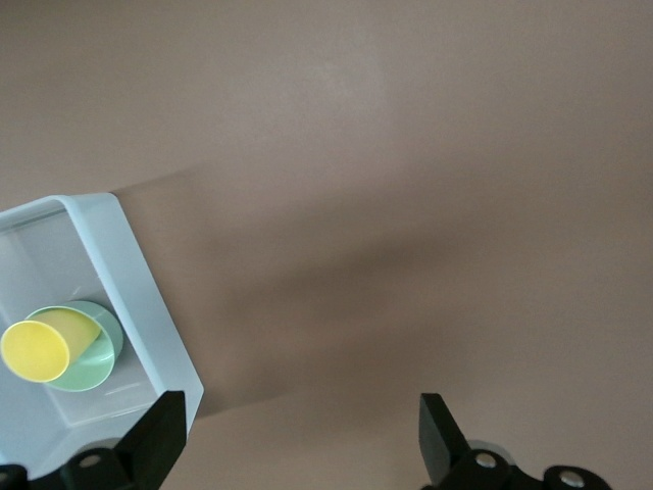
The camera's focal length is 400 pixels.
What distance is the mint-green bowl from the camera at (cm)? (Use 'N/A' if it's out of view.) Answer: I'd estimate 52.7 cm.
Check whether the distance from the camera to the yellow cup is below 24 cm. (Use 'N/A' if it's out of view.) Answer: no
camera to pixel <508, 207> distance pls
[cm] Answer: Roughly 48.6 cm.
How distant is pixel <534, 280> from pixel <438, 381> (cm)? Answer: Roughly 18.9 cm in a straight line.
